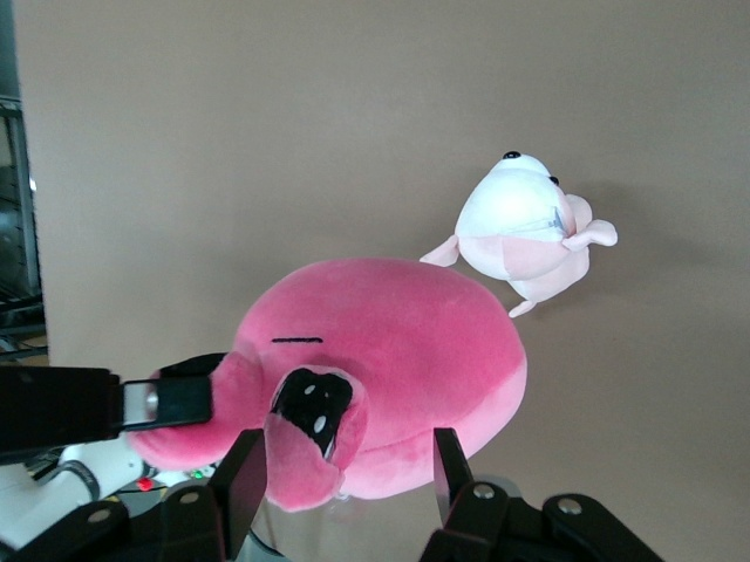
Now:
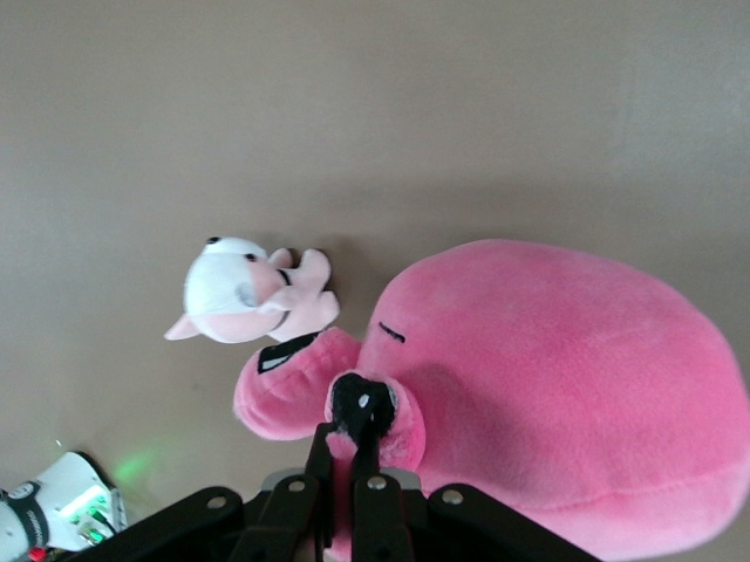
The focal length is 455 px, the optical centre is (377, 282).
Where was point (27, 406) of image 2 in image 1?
[139, 335]
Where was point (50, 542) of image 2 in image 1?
[157, 476]
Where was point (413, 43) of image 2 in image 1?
out of view
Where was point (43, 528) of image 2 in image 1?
hidden
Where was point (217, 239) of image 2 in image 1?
[516, 154]
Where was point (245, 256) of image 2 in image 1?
[550, 179]
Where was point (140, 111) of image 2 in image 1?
[370, 25]
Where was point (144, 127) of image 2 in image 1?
[372, 43]
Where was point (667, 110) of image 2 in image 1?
out of view
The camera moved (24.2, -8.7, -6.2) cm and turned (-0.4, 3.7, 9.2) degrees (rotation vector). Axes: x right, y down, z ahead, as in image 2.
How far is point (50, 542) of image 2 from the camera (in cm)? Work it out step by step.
Match in image 1: (157, 476)
Lens distortion: small
Without the rotation = (157, 476) rotated by (0.4, -3.7, -9.2) degrees = (156, 514)
Parallax in x = 156 - 50 = 106 px
Pixels from centre = 156 - 377 = -221 px
Depth = (focal length · move right - pixels from centre · move ahead) / parallax = (455 · 24.2 - (-221) · (-6.2)) / 106 = (11011 - 1370.2) / 106 = 9640.8 / 106 = 91.0 cm
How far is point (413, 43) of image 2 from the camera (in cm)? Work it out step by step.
Match in image 1: out of view, so can't triangulate
Depth ≈ 45.7 cm
